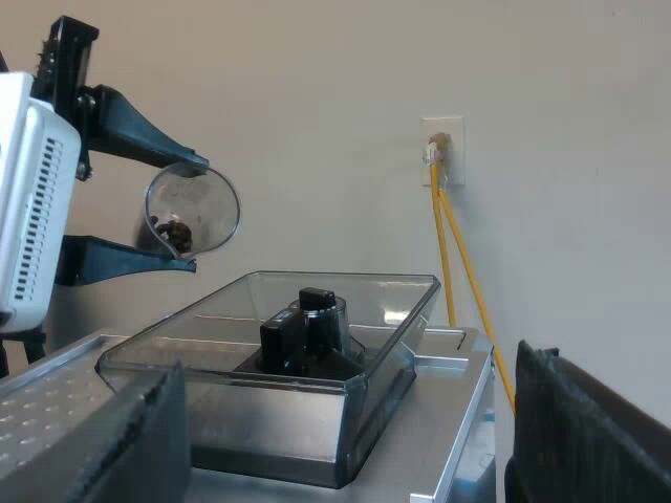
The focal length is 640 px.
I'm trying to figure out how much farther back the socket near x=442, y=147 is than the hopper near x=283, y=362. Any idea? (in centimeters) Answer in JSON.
{"estimate_cm": 77.1}
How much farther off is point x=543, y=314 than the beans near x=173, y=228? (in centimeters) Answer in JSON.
{"estimate_cm": 77.3}
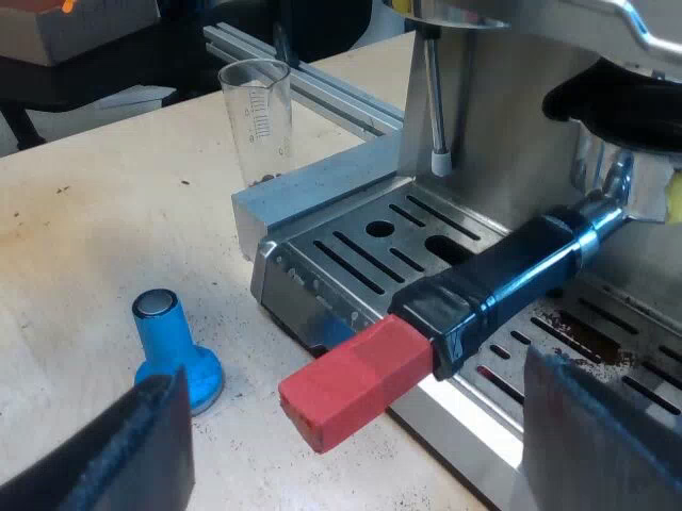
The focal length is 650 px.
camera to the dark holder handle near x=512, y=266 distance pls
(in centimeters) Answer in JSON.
{"estimate_cm": 22.7}
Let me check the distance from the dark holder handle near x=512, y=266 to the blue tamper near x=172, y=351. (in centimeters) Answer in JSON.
{"estimate_cm": 20.9}
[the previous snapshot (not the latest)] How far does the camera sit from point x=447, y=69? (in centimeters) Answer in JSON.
{"estimate_cm": 109.7}
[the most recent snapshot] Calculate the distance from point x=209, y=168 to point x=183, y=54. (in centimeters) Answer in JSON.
{"estimate_cm": 52.2}
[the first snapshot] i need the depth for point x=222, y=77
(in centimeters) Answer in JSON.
{"estimate_cm": 123.4}
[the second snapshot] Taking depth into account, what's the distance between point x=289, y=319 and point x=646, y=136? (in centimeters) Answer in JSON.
{"estimate_cm": 23.6}
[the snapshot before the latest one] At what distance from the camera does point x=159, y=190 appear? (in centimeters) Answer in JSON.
{"estimate_cm": 36.4}
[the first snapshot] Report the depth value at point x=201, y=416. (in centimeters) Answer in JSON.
{"estimate_cm": 30.8}
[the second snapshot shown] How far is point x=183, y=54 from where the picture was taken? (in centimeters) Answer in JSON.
{"estimate_cm": 104.0}
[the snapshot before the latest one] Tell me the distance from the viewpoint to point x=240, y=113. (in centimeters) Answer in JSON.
{"estimate_cm": 124.3}
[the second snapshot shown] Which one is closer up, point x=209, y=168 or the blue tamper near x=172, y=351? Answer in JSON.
{"estimate": "blue tamper near x=172, y=351"}
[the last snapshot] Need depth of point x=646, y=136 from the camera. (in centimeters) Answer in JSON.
{"estimate_cm": 24.4}
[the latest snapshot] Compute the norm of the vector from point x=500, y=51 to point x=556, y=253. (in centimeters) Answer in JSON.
{"estimate_cm": 17.6}
